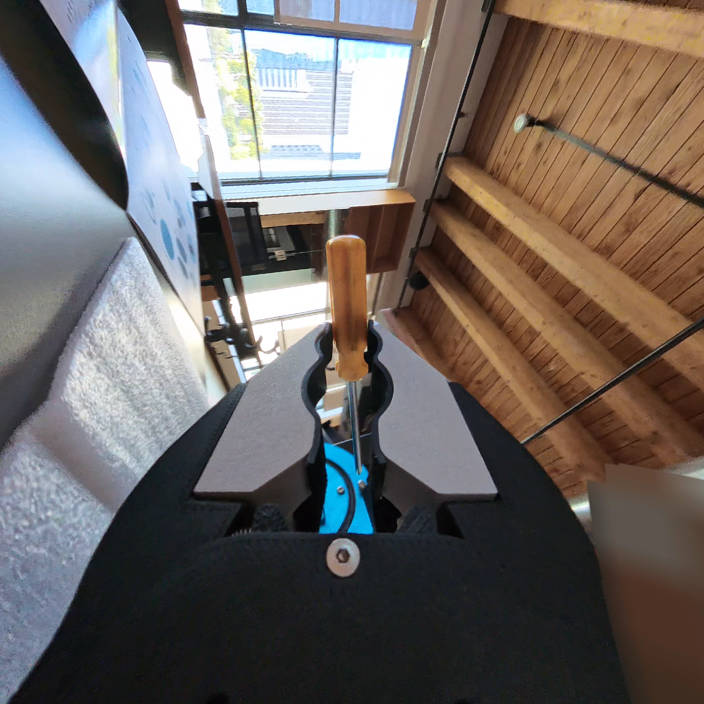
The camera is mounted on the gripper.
what is distance between the blue wheel at (337, 510) and point (328, 31)
In feet, please. No need to be exact. Tell me briefly.
=> 12 ft
Taking depth into account, what's the distance between the screwdriver at (345, 301) and point (361, 59), in feet? No need to be exact. Tell me briefly.
=> Best guess: 12 ft.
which is nearer, the small screw at (362, 484) or the screwdriver at (345, 301)
Tell me briefly.
=> The screwdriver, I think.
Given the blue wheel at (337, 510) and point (428, 270), return the one farther from the camera. Answer in a sentence.
=> That's point (428, 270).
Less than 6 ft from the camera: is that where point (328, 31) is?
=> nope
